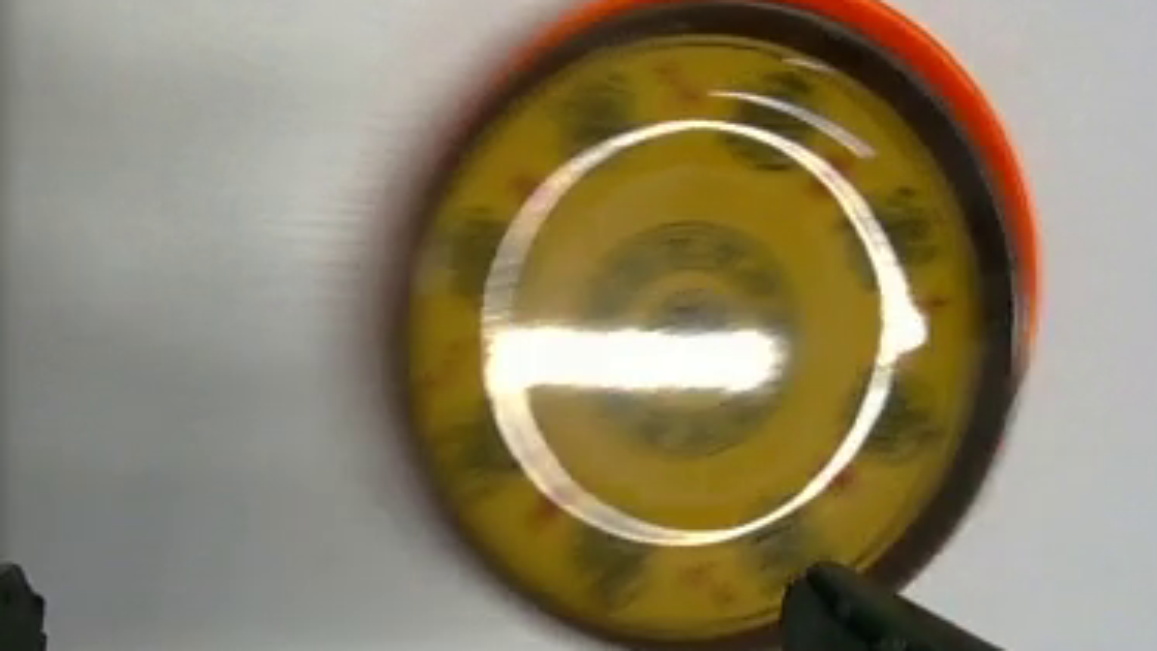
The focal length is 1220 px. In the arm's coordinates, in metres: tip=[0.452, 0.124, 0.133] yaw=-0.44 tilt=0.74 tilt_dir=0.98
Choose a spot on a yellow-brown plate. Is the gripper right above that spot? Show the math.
Yellow-brown plate: at (705, 370)
Spot straight below the gripper: (333, 434)
Offset right in the picture ≈ 0.089 m
Offset up in the picture ≈ 0.014 m
Picture right, in the arm's axes = (cos(yaw), sin(yaw)) = (cos(-0.44), sin(-0.44)) = (0.905, -0.426)
Picture up, in the arm's axes = (-sin(yaw), cos(yaw)) = (0.426, 0.905)
Move = offset right * picture right + offset up * picture up = 0.089 * (0.905, -0.426) + 0.014 * (0.426, 0.905) = (0.087, -0.025) m
New position = tip + move = (0.452, 0.124) + (0.087, -0.025) = (0.539, 0.099) m
Length of the move = sqrt(0.087^2 + (-0.025)^2) = 0.091 m
Lined up (within 0.02 m)? 0.091 >= 0.02, so no
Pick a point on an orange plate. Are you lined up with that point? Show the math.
Orange plate: at (938, 85)
Spot straight below the gripper: (333, 434)
Offset right in the picture ≈ 0.147 m
Offset up in the picture ≈ 0.082 m
Picture right, in the arm's axes = (cos(yaw), sin(yaw)) = (cos(-0.44), sin(-0.44)) = (0.905, -0.426)
Picture up, in the arm's axes = (-sin(yaw), cos(yaw)) = (0.426, 0.905)
Move = offset right * picture right + offset up * picture up = 0.147 * (0.905, -0.426) + 0.082 * (0.426, 0.905) = (0.168, 0.012) m
New position = tip + move = (0.452, 0.124) + (0.168, 0.012) = (0.620, 0.136) m
Length of the move = sqrt(0.168^2 + 0.012^2) = 0.168 m
Lined up (within 0.02 m)? 0.168 >= 0.02, so no
